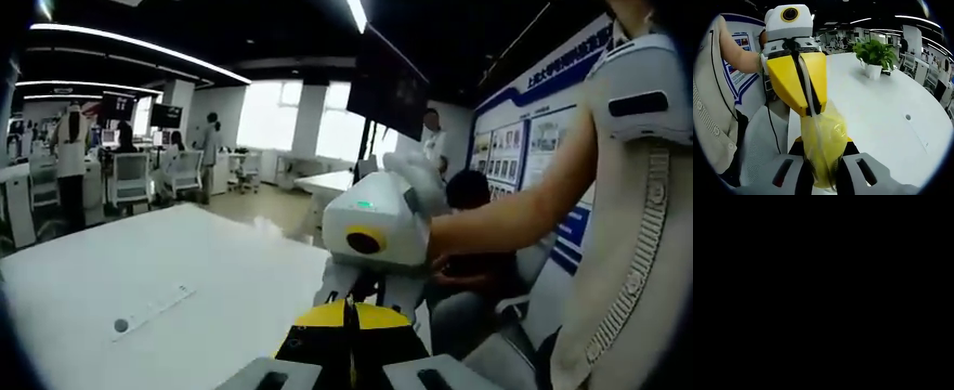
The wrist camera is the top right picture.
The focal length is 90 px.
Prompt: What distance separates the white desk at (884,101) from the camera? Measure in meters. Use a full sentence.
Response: Relative to the camera, the white desk at (884,101) sits at a depth of 0.406 meters.

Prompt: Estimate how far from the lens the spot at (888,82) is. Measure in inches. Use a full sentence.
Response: The spot at (888,82) is at a depth of 21.5 inches.

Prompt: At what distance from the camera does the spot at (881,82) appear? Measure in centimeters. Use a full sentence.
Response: The spot at (881,82) has a depth from the camera of 55.7 centimeters.

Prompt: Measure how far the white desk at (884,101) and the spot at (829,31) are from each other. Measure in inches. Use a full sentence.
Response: Taking depth into account, the white desk at (884,101) and the spot at (829,31) are 241.1 inches apart.

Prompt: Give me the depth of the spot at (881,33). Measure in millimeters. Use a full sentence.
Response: In this image, the depth of the spot at (881,33) is roughly 3500 millimeters.

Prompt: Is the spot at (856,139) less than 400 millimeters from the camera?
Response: yes

